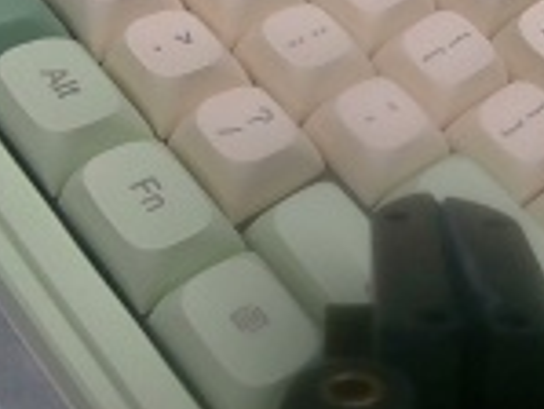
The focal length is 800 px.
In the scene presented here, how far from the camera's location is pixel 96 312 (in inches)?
4.36

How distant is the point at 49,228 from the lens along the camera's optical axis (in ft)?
0.384

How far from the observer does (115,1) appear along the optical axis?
132mm

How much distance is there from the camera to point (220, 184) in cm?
11.7

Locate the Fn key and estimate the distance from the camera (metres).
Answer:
[144, 199], 0.113 metres

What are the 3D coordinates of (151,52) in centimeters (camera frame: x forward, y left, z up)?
(12.6, 1.8, 2.3)

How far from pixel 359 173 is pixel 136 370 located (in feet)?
0.142

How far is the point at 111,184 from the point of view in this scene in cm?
11.4

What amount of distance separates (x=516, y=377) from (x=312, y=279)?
4.0cm

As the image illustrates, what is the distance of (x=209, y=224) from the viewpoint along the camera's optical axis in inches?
4.42

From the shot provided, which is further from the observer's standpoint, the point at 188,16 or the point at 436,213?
the point at 188,16

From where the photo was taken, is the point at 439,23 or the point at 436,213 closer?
the point at 436,213

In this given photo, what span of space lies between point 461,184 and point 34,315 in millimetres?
64

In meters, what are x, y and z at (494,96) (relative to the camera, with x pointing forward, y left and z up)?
(0.127, -0.037, 0.018)

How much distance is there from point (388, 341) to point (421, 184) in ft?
0.153

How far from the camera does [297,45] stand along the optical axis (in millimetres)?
130

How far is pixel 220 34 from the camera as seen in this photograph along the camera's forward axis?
136 millimetres

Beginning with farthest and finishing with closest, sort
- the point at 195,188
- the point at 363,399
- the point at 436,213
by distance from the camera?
the point at 195,188 > the point at 436,213 > the point at 363,399
